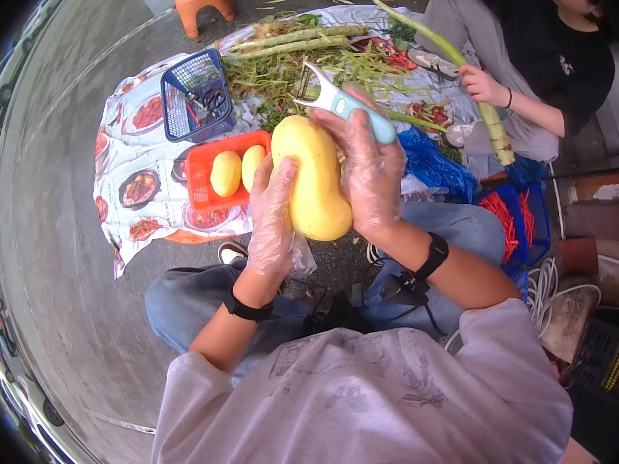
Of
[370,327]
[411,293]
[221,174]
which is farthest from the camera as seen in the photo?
[221,174]

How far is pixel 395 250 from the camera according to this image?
260mm

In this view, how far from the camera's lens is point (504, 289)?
24.4 cm

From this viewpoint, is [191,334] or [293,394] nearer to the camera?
[293,394]

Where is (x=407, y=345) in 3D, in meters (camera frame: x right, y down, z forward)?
(0.139, 0.164, 0.293)

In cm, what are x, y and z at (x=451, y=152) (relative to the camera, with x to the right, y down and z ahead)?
(55.5, -31.4, 78.1)

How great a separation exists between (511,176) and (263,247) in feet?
3.604

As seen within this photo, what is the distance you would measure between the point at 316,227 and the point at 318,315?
11.56 inches

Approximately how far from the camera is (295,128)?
0.239 metres

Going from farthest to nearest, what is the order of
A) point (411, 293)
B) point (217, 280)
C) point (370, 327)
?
point (370, 327), point (217, 280), point (411, 293)

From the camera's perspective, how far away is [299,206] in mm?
260

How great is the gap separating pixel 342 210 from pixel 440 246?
127 mm

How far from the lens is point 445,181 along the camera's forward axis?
0.753 metres

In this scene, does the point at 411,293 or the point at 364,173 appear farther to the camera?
the point at 411,293

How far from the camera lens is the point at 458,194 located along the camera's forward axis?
2.529 feet

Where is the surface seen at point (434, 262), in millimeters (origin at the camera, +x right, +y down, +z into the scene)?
(149, 36, 257)

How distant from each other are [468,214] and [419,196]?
469 millimetres

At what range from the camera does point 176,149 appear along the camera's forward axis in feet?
2.538

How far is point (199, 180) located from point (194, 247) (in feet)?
0.796

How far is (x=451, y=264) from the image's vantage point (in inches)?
10.52

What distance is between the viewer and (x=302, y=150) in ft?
0.790

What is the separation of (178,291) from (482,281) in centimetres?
44.8

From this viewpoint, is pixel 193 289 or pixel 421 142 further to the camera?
pixel 421 142
